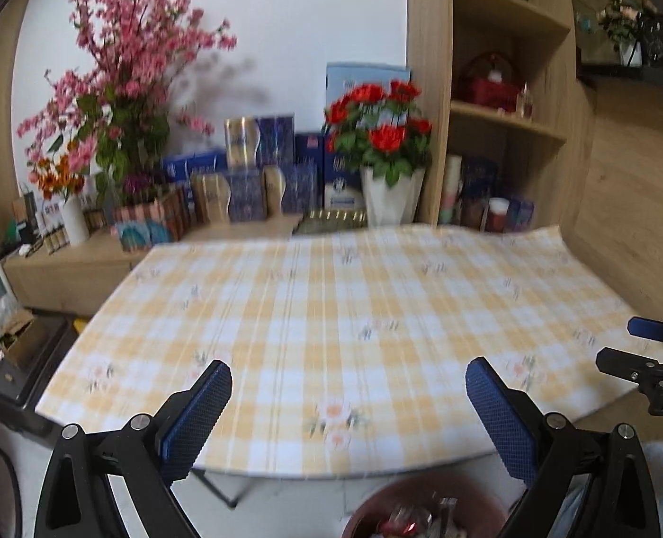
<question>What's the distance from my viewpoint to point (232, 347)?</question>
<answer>39.1 centimeters</answer>
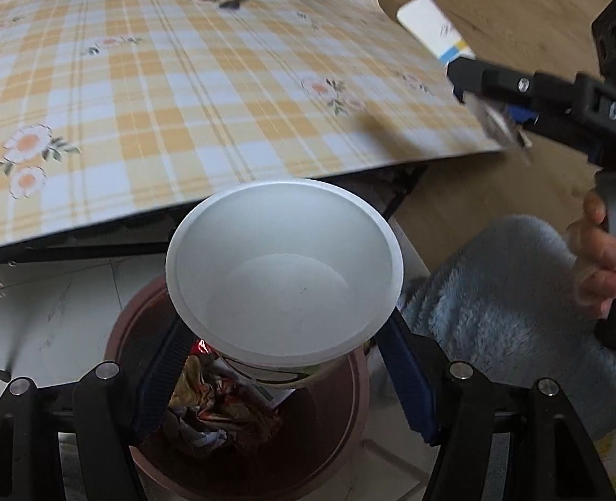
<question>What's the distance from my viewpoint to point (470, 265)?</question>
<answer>34.9 centimeters</answer>
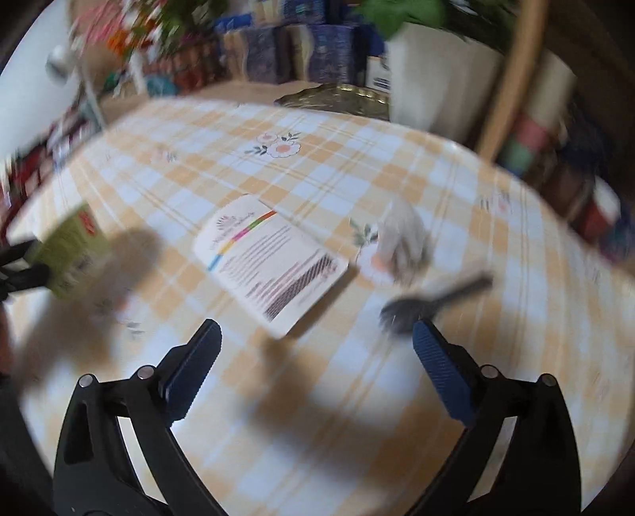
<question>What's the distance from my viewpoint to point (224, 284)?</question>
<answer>16.0 centimeters</answer>
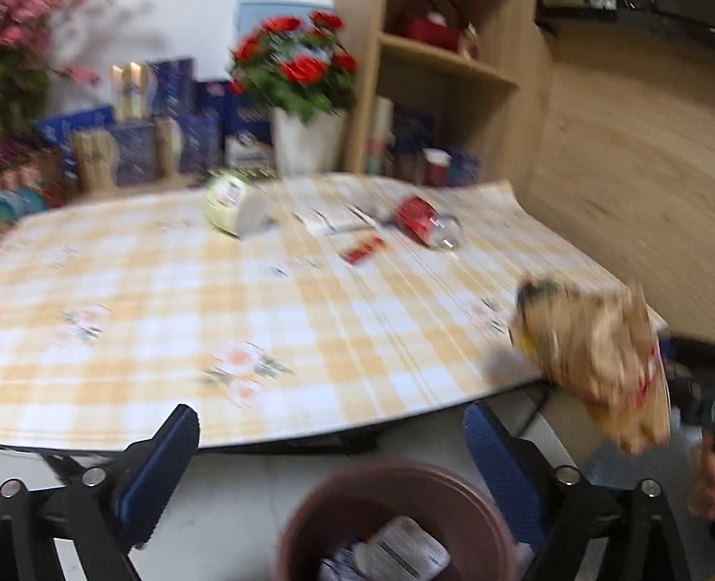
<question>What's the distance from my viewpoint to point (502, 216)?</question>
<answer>73.8 centimeters</answer>
